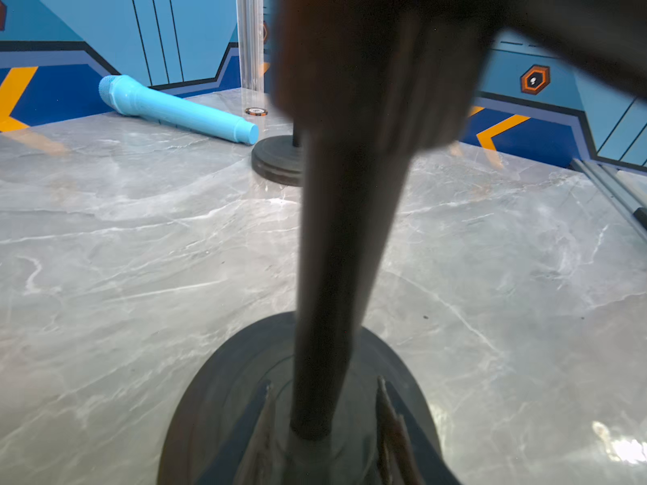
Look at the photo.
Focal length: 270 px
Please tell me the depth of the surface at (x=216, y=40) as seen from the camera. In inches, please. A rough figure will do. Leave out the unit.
23
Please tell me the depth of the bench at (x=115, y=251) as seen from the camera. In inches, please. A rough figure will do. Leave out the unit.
8
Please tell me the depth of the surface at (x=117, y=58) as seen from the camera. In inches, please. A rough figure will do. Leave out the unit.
17
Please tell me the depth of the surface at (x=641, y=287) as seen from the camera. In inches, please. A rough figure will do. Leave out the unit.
9
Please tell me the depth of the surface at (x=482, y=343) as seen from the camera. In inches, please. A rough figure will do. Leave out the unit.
7
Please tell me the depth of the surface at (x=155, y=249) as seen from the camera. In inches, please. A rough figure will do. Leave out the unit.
8
